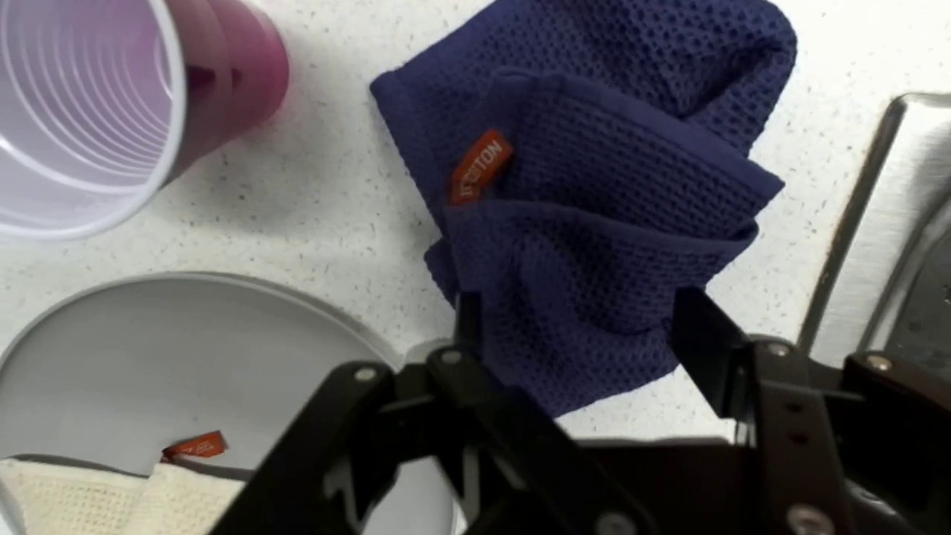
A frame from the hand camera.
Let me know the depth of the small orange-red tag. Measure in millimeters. roughly 204 millimetres
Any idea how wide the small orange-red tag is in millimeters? roughly 15 millimetres
